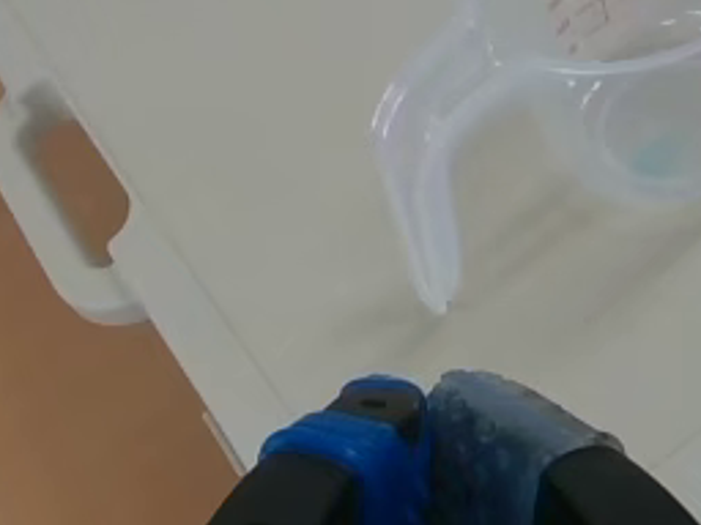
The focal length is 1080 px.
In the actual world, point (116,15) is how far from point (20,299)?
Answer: 11.6 inches
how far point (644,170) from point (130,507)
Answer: 15.3 inches
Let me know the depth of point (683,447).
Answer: 11.5 inches
